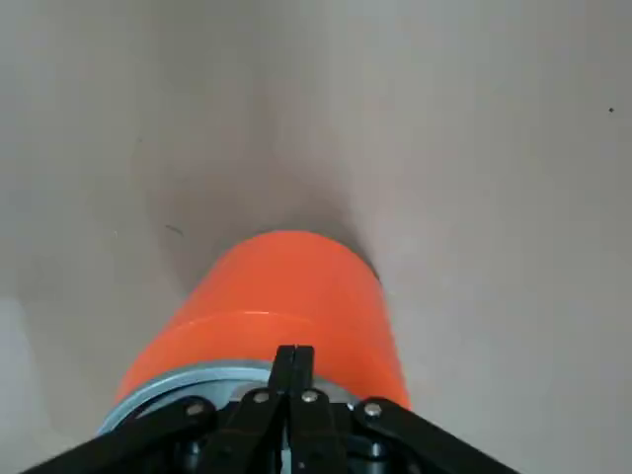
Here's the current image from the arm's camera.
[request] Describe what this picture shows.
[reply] A black gripper is at the grey-rimmed end of a shiny orange, roughly cylindrical object, above a plain pale surface.
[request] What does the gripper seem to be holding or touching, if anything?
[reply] An orange rounded object with a grey rim
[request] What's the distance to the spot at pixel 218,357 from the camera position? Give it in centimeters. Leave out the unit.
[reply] 15.5
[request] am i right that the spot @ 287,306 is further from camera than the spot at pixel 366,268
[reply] no
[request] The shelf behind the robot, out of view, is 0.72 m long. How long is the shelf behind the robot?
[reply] The shelf behind the robot is 0.72 m long.
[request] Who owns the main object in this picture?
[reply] Can't tell from the photo
